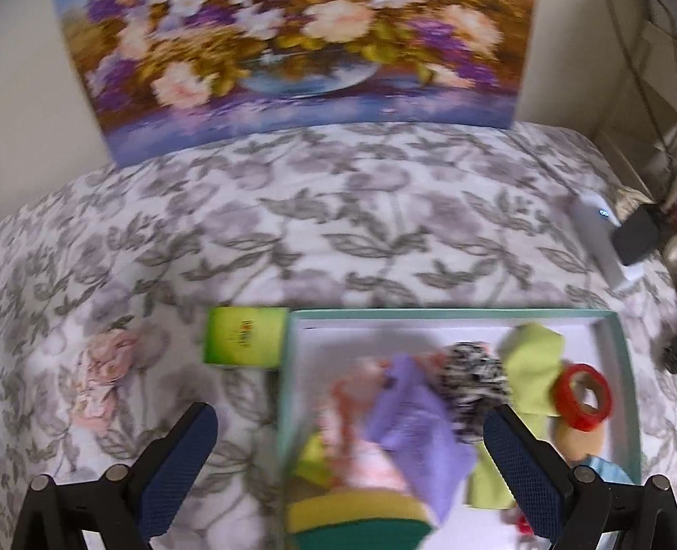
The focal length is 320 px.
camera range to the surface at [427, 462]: 148mm
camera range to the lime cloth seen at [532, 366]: 208mm
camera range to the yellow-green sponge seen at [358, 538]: 115mm
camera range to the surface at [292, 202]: 312mm
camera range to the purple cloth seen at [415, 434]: 154mm
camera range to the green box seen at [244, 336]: 226mm
